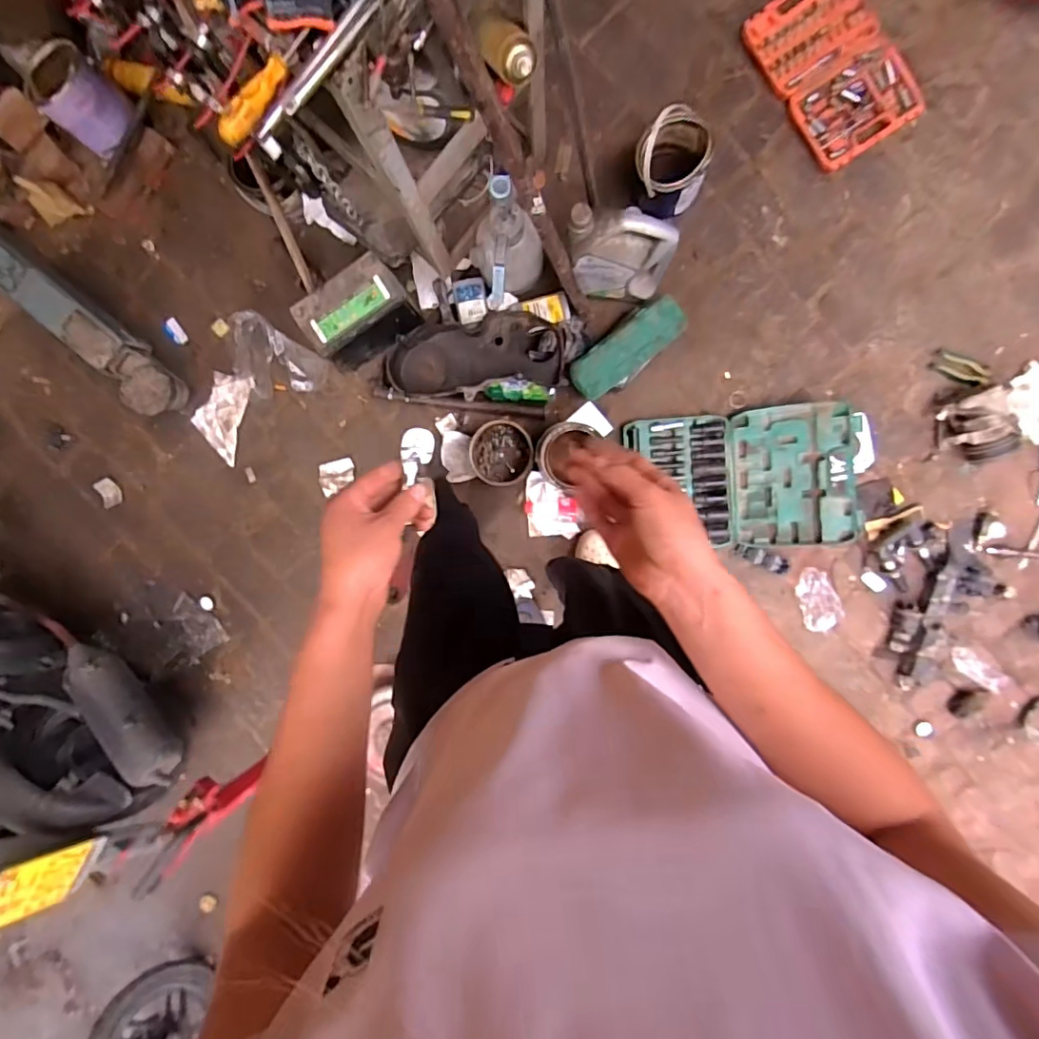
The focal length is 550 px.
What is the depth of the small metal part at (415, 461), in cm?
46.9
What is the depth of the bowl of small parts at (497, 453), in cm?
135.4
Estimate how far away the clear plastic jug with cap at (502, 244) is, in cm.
109.5
